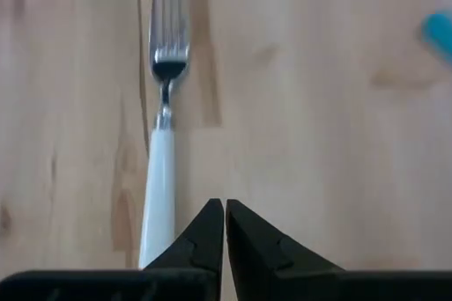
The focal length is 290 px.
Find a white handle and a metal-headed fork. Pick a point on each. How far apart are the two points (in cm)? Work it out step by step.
White handle: at (157, 236), depth ≈ 14.7 cm
Metal-headed fork: at (169, 35), depth ≈ 17.9 cm
Gap in the image plane ≈ 11.8 cm
Depth gap = 17.9 − 14.7 = 3.2 cm
Total distance = √(gap in the image plane² + depth gap²) = √(11.8² + 3.2²) = 12.2 cm
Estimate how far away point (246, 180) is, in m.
0.156
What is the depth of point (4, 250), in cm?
15.4
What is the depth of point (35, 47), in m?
0.182
